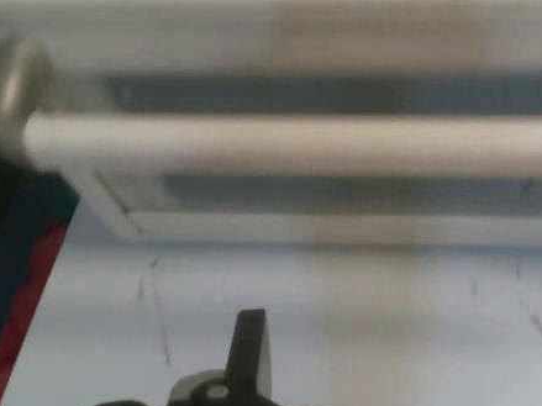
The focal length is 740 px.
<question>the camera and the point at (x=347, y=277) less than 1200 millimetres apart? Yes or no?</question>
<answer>yes</answer>
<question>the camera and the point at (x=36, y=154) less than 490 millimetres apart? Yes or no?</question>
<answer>yes</answer>
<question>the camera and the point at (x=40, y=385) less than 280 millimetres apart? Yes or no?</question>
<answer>no</answer>
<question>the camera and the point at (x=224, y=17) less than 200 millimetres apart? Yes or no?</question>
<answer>no</answer>
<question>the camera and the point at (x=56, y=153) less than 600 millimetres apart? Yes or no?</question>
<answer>yes</answer>
